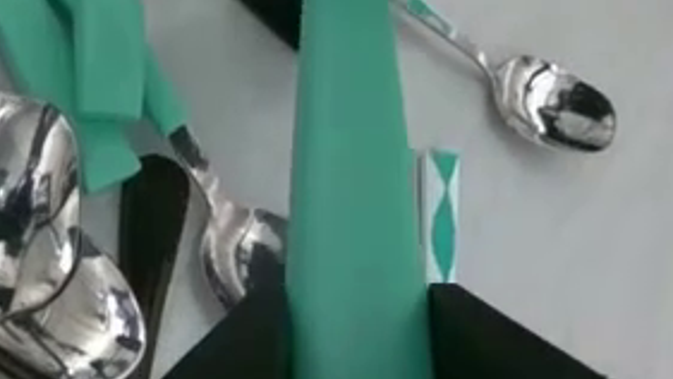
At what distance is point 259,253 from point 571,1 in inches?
7.77

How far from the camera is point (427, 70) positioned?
0.293 m

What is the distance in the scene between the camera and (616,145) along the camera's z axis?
334mm

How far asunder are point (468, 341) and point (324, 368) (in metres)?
0.018

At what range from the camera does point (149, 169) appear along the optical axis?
0.225m

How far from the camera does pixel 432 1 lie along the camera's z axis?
302mm

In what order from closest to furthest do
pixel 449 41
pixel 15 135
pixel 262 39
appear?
pixel 15 135 < pixel 262 39 < pixel 449 41

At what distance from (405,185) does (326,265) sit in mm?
17

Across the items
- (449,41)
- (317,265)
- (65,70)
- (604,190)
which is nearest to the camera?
(317,265)

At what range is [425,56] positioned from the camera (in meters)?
0.294

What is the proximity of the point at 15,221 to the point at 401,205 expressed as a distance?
11.8cm

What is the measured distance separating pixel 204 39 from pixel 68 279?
9.5cm

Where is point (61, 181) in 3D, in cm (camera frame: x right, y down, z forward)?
(-7.1, -0.2, 19.3)

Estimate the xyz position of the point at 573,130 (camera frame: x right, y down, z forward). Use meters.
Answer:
(0.089, -0.022, 0.300)

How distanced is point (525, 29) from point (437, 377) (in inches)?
10.00

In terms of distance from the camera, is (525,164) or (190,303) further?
(525,164)

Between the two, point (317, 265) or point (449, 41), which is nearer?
point (317, 265)

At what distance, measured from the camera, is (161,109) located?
0.224 meters

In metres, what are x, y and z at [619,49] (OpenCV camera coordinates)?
(0.124, -0.062, 0.351)

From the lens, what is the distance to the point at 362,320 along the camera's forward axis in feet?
0.317

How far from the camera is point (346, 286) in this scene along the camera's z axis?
99 mm

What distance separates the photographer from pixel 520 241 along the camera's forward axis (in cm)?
29.5

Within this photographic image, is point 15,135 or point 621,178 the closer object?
point 15,135
